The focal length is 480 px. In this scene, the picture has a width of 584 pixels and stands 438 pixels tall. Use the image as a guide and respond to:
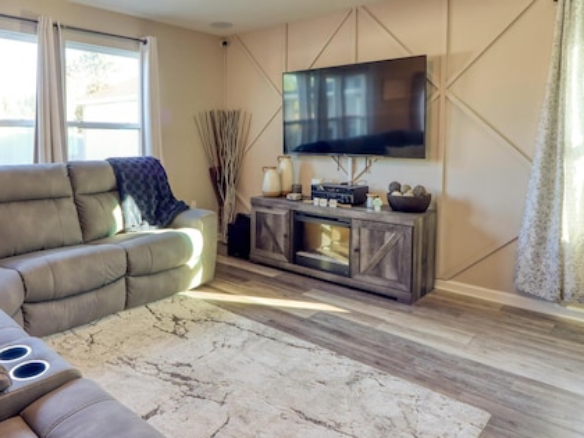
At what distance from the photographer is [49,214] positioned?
329 centimetres

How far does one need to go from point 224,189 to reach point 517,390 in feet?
12.6

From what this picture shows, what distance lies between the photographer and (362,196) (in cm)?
431

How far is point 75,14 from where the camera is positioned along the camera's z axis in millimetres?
4175

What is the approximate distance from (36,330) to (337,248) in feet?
8.56

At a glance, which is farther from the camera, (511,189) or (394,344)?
(511,189)

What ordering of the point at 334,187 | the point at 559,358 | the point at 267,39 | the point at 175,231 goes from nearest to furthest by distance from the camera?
1. the point at 559,358
2. the point at 175,231
3. the point at 334,187
4. the point at 267,39

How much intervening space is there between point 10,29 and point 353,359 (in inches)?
146

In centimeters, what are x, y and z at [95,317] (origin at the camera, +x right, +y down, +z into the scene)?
(-133, 67, 308)

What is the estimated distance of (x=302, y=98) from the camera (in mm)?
4750

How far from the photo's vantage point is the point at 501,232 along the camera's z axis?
3896 mm

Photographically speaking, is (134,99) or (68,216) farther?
(134,99)

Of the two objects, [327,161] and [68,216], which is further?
[327,161]

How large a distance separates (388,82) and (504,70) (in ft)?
2.78

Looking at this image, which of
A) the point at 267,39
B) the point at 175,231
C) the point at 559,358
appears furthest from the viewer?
the point at 267,39

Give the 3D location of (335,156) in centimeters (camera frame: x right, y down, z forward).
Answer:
(41, -61, 474)

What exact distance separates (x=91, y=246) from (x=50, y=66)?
1779mm

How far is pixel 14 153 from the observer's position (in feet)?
12.9

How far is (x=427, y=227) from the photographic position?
399 centimetres

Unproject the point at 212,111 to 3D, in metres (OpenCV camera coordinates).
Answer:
(-0.95, -1.25, 5.54)

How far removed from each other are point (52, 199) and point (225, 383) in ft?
6.55

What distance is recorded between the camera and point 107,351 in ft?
8.91

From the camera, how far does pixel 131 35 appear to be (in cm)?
465
